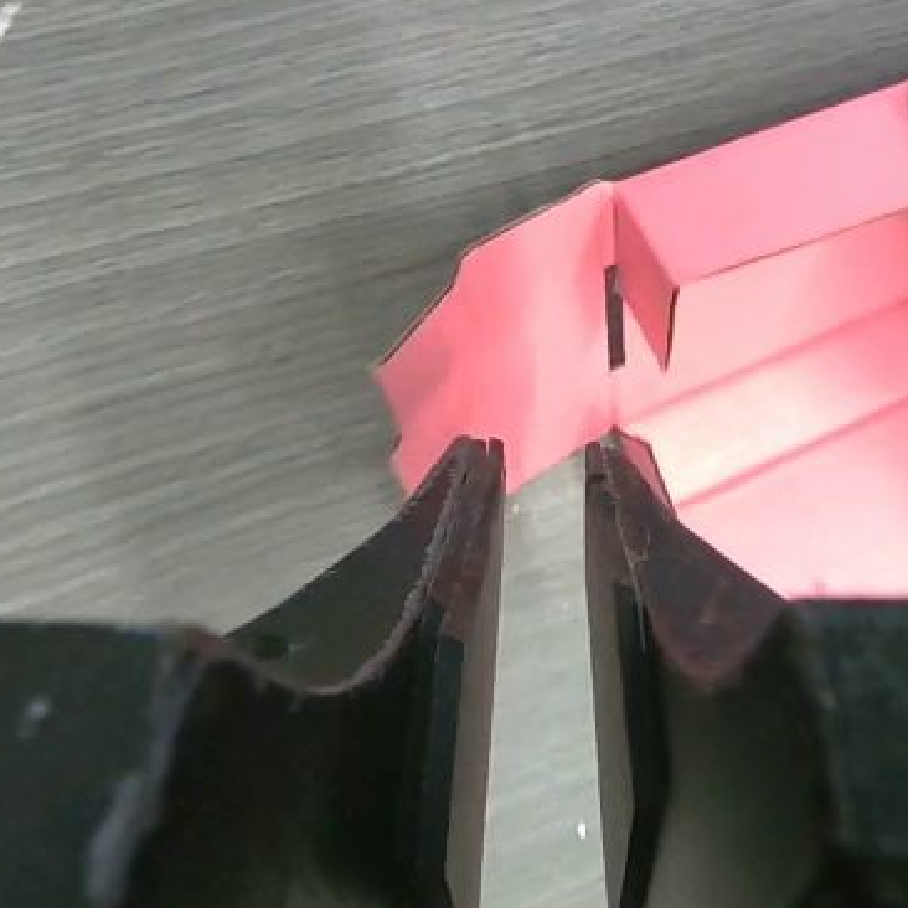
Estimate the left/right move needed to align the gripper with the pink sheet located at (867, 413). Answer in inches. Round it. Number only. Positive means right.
3
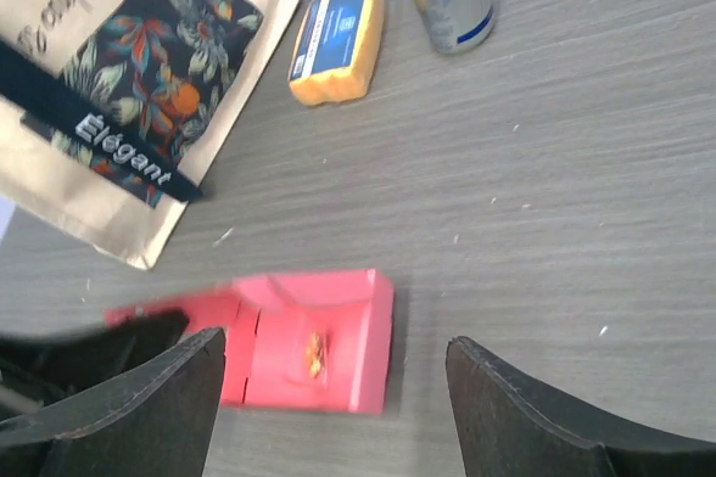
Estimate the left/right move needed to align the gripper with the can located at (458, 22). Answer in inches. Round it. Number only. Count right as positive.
3
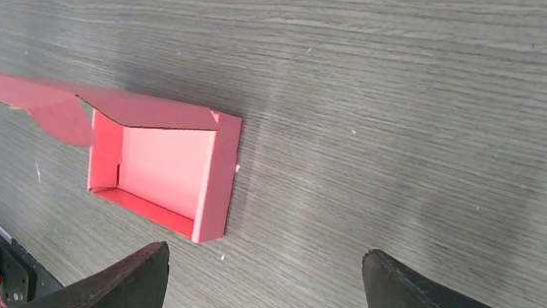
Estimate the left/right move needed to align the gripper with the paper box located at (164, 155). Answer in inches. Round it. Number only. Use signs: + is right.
-3
